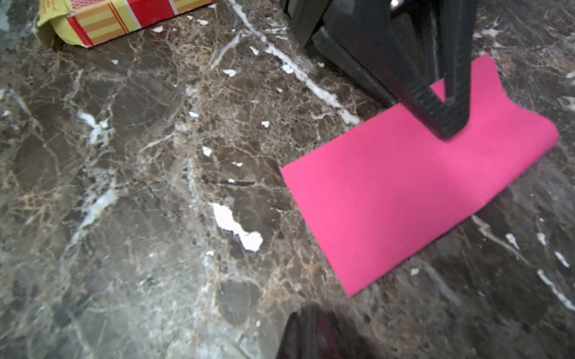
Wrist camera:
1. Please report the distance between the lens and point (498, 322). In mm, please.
97
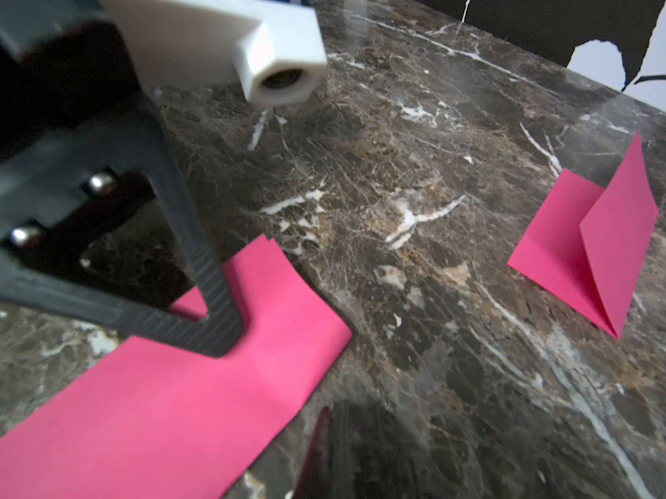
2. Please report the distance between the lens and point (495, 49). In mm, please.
347
